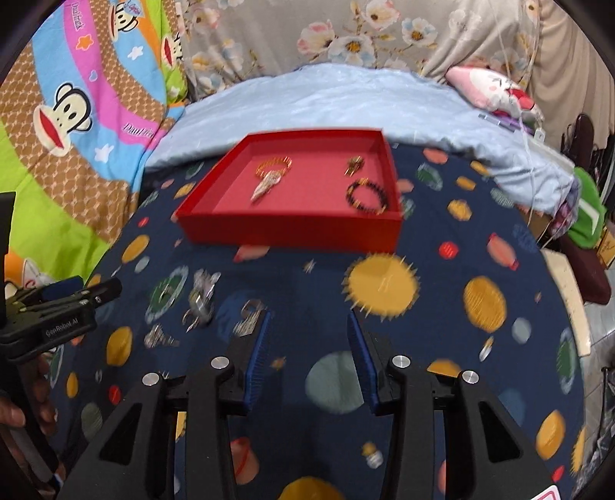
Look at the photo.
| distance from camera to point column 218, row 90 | 953 mm |
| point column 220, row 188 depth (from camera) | 325 mm |
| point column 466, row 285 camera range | 196 mm |
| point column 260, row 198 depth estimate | 319 mm |
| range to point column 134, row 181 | 409 mm |
